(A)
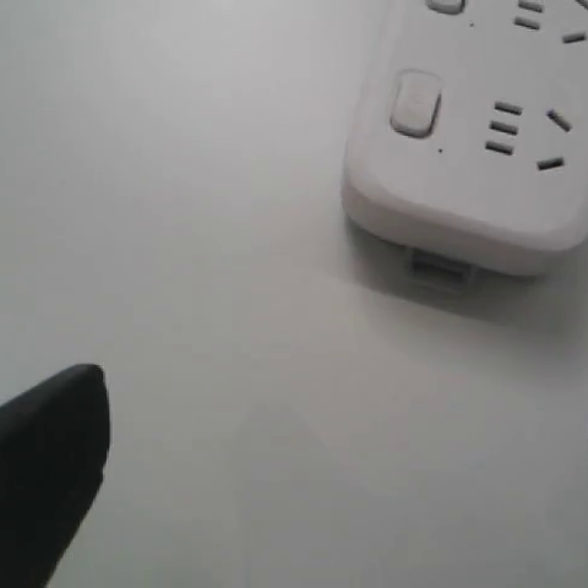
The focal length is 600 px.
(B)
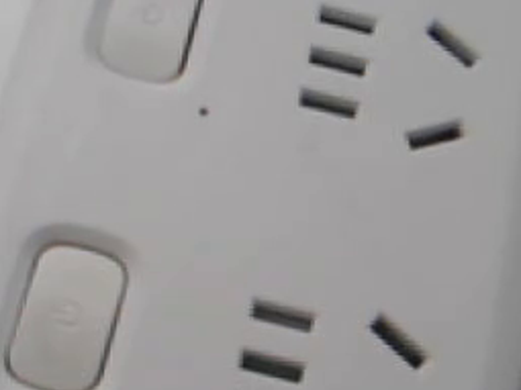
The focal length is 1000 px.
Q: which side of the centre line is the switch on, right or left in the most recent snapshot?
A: Left.
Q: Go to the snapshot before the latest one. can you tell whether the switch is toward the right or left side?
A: Right.
